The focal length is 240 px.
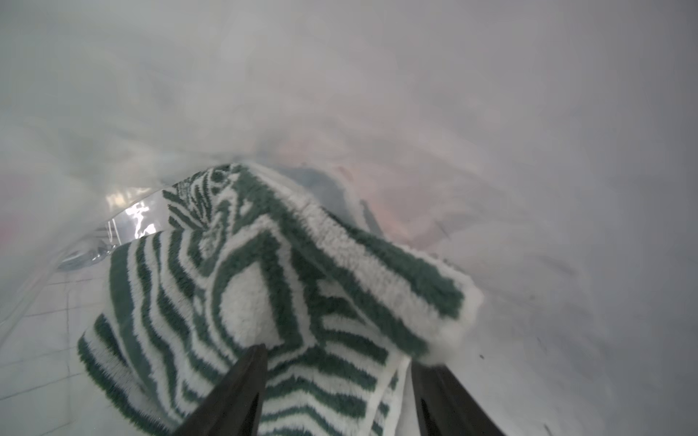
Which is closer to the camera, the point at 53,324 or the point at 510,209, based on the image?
the point at 510,209

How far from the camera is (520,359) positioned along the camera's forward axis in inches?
4.37

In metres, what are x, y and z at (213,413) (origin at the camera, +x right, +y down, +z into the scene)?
(-0.032, 0.047, 0.062)

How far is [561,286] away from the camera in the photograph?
10.4 centimetres

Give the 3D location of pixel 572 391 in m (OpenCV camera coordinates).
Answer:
(0.096, 0.067, 0.100)

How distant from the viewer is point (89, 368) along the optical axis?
0.511 feet

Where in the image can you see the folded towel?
(264,282)

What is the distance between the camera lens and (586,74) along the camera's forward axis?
101 millimetres

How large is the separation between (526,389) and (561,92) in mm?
123

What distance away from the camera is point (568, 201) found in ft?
0.339

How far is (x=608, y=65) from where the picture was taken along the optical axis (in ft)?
0.320

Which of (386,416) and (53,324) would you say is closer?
(386,416)

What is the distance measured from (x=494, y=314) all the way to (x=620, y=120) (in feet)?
0.292

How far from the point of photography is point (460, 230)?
0.130 metres

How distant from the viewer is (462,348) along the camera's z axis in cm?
12.7

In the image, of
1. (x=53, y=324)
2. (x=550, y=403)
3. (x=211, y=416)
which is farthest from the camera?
(x=53, y=324)

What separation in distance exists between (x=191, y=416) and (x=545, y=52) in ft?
0.596

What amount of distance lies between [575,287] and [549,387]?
0.042 m
